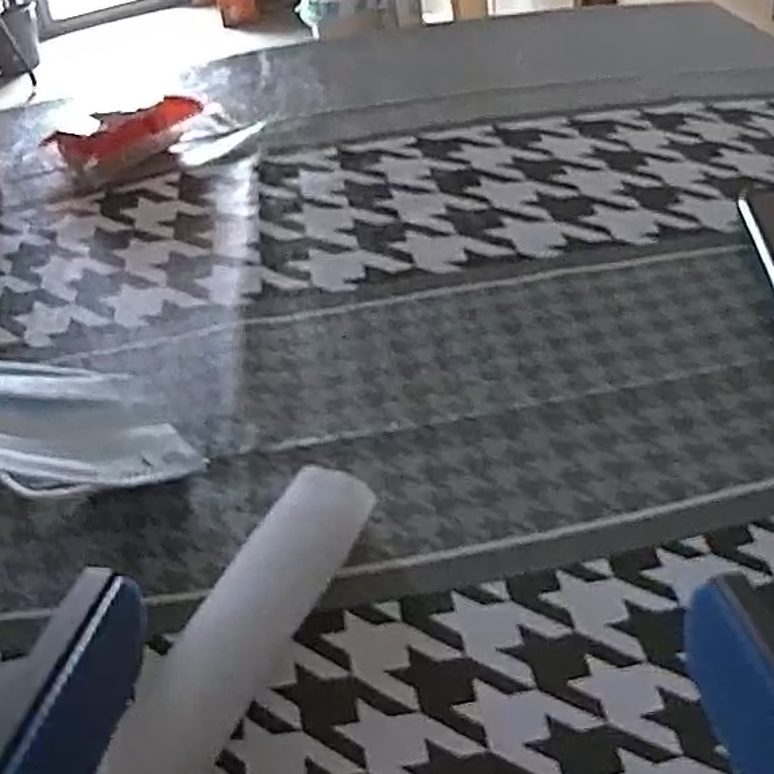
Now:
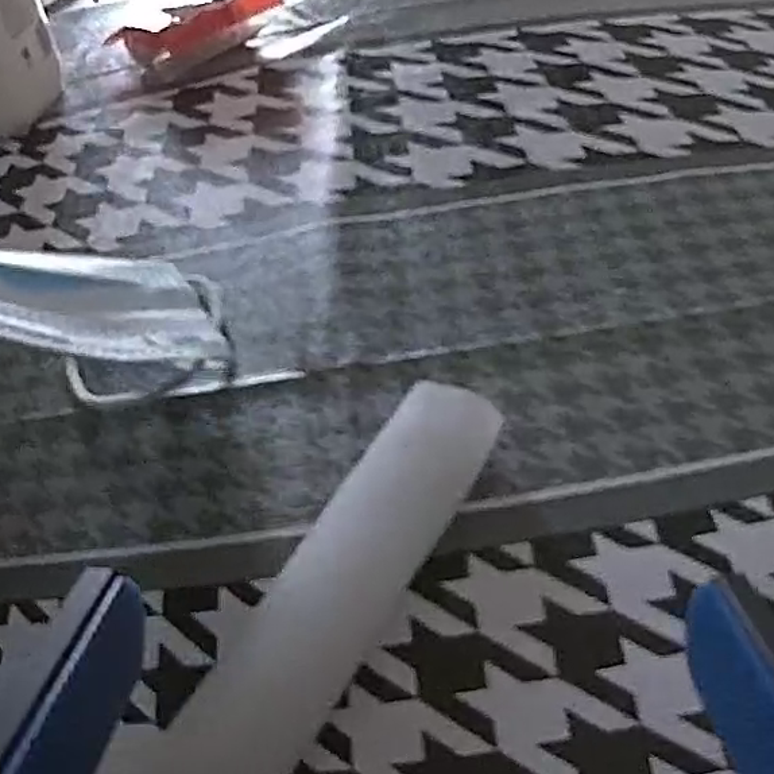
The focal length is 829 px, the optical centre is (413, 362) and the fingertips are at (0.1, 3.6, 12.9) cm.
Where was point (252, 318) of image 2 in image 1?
[167, 410]
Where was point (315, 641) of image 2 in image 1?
[215, 683]
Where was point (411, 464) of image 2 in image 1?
[296, 537]
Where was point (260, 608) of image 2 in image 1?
[170, 656]
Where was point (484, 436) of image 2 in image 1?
[359, 512]
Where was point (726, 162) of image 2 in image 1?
[595, 260]
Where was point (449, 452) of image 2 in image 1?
[329, 526]
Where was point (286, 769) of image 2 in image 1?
out of view
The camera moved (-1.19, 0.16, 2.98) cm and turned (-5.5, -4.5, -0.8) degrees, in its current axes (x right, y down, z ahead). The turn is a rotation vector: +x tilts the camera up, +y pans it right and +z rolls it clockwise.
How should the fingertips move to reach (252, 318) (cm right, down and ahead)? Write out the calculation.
Same point in image 1: (167, 410)
Lens distortion: too large to triangulate
Depth by eye ≈ 21.2 cm
Right of the camera = (x - centre x) · depth / focal length = (252 - 413) · 21.2 / 829 = -4.1 cm
Down from the camera = (y - centre y) · depth / focal length = (318 - 362) · 21.2 / 829 = -1.1 cm
From the fingertips = (right, down, depth) - fingertips = (-4.1, -1.1, 21.2) - (0.1, 3.6, 12.9) = (-4.2, -4.7, 8.3) cm
Between the fingers? no
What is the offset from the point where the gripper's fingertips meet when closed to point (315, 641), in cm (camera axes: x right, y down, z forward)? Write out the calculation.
Same point in image 1: (215, 683)
Lens distortion: too large to triangulate
Depth by eye ≈ 13.5 cm
Right of the camera ≈ -1.7 cm
Down from the camera ≈ 4.8 cm
From the fingertips = (right, down, depth) - fingertips = (-1.7, 4.8, 13.5) - (0.1, 3.6, 12.9) = (-1.8, 1.2, 0.6) cm
Between the fingers? maybe
